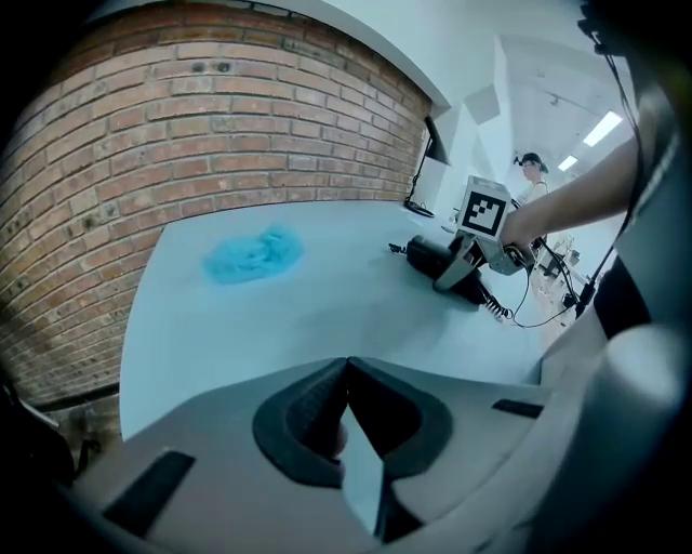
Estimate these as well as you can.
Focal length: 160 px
1. How much deeper does the spot at column 433, row 299 sit in the image than the spot at column 398, row 359 (mm)?
91mm.
2. How much deeper does the spot at column 409, row 201 sit in the image than the spot at column 351, row 185 (mm)?
169mm.
3. How much deeper does the spot at column 350, row 166 sit in the image than the spot at column 442, row 241 (mm)?
140mm.
4. Camera-to-spot at column 364, row 319 range (mm)?
206mm.
5. how far between the spot at column 350, row 166 and the spot at column 351, row 185
Report lengths in mm.
89mm.
6. Any idea how far the spot at column 433, row 299 is from the spot at column 442, row 241 (mm)?
343mm.
